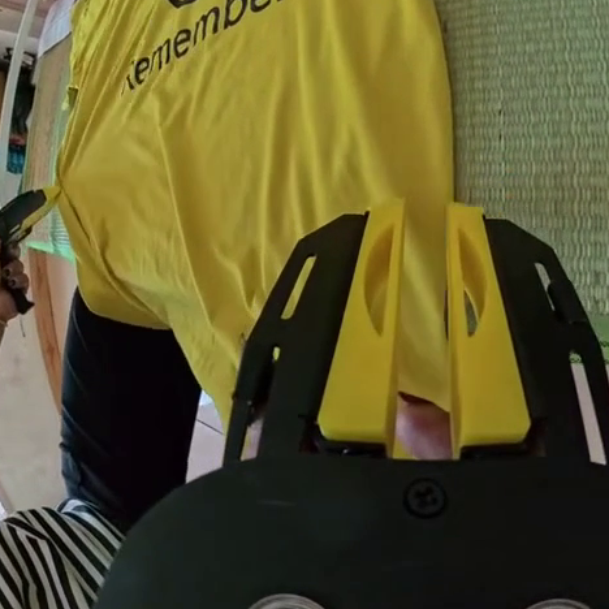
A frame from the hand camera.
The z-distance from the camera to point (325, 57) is 0.236 metres.
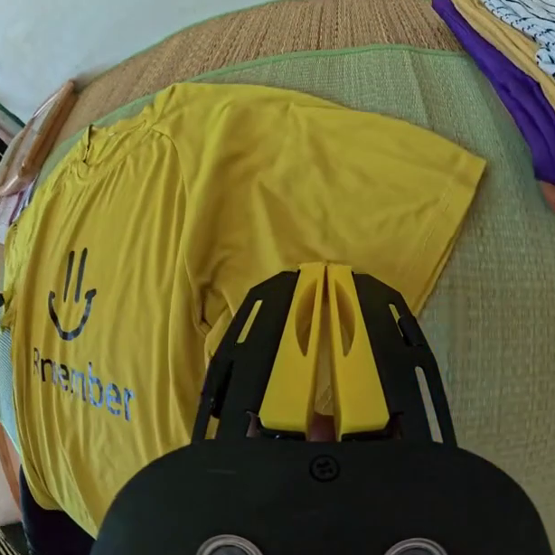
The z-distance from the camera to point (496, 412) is 0.133 metres.
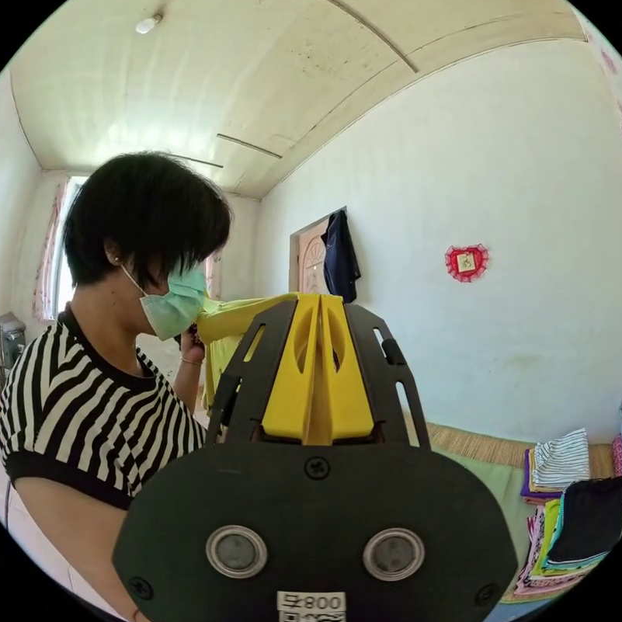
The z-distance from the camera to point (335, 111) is 1.639 metres.
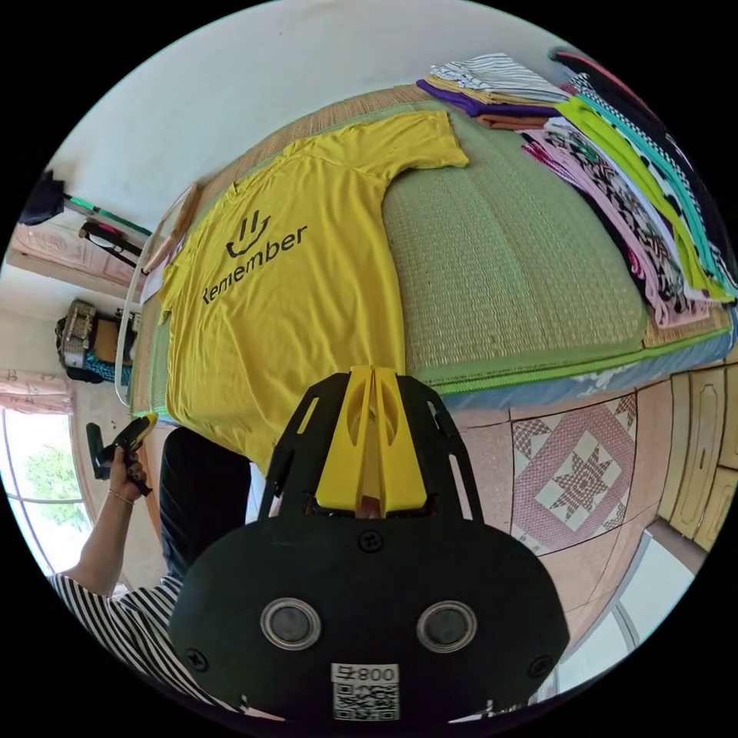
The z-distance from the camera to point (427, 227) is 0.260 metres.
